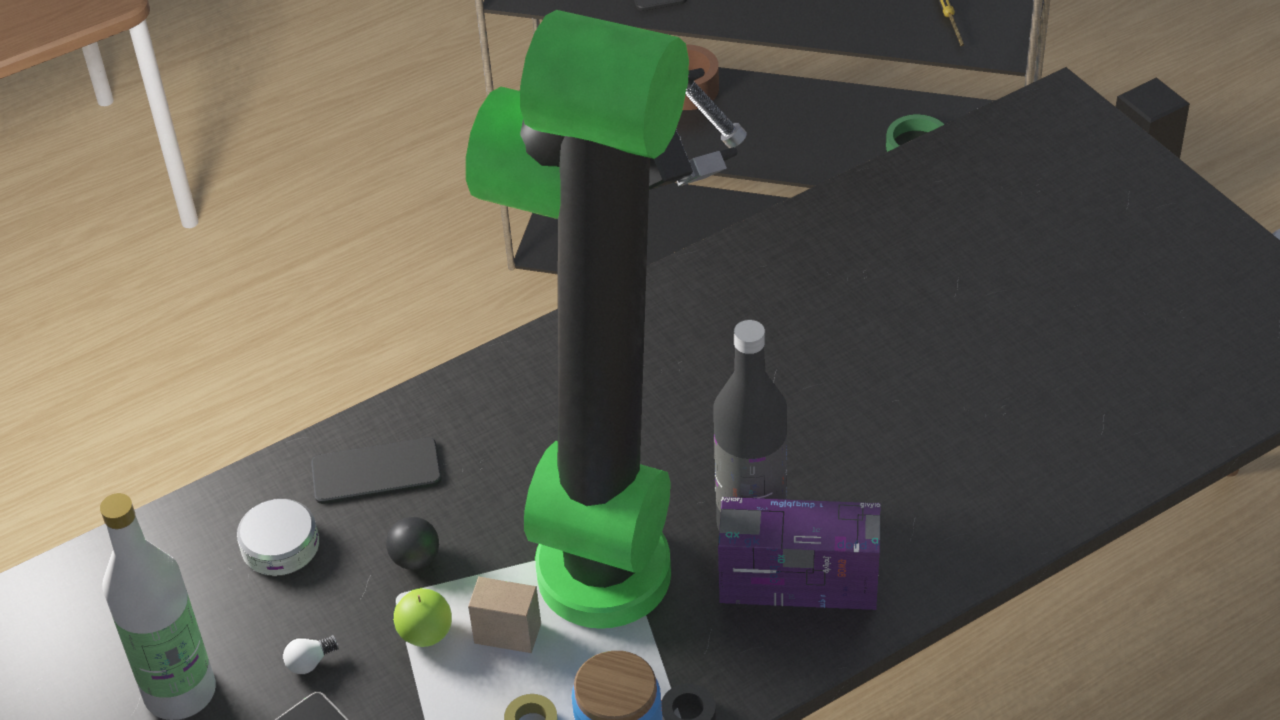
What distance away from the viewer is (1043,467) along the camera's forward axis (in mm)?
2442

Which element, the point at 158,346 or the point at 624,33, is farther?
the point at 158,346

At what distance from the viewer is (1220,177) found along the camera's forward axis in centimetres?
369.1

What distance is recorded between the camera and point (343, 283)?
361.2 cm

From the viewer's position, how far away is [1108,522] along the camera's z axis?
2385 mm

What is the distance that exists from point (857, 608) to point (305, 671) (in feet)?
1.90

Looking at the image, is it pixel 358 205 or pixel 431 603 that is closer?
pixel 431 603

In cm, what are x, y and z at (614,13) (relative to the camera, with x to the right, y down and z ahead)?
(-3.7, -50.3, 320.7)

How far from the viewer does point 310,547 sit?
7.815 feet

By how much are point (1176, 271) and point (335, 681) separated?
43.67 inches

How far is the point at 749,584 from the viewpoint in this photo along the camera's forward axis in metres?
2.31

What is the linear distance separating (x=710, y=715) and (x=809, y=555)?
19.3cm

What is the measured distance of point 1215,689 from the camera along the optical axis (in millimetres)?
3002

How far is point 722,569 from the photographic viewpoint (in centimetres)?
229.1

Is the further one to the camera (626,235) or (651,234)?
(651,234)

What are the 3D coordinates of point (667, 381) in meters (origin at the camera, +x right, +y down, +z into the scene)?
(0.032, 0.025, 2.554)

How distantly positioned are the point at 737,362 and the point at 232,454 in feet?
4.50

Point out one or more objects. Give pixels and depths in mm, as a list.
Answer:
- bulb [307,653]: 2274 mm
